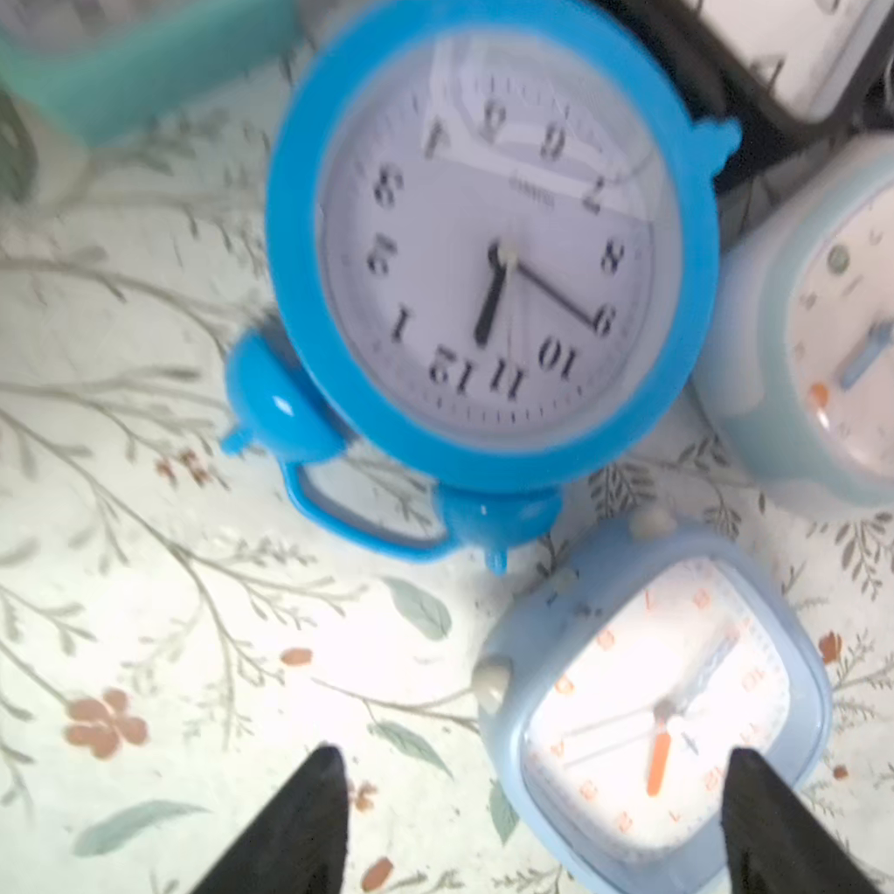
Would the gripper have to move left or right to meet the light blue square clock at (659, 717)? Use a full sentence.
To line up with the light blue square clock at (659, 717), the gripper must shift right.
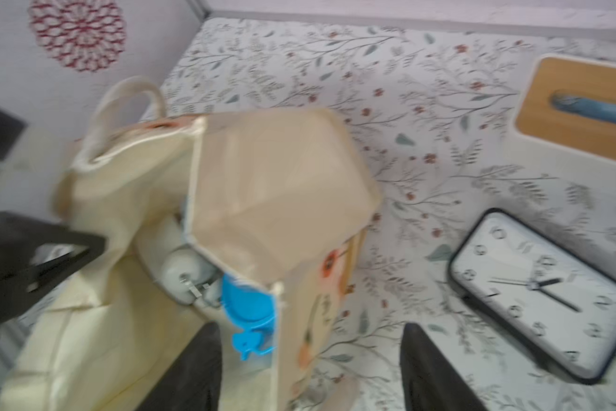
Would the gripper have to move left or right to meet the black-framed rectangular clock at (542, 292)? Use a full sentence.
To line up with the black-framed rectangular clock at (542, 292), the gripper must shift right.
